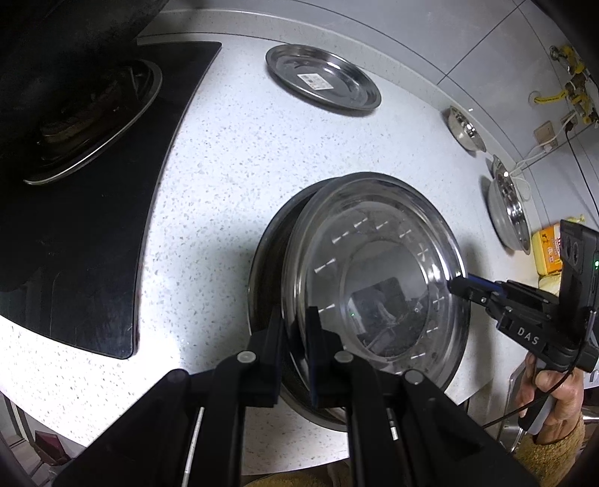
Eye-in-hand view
The spot at x=218, y=309 sits 0.145m from the camera.
Along the camera's viewing axis, the spot at x=359, y=87 is 0.283m out.
The picture puts the spot at x=122, y=350 at a depth of 0.110m.
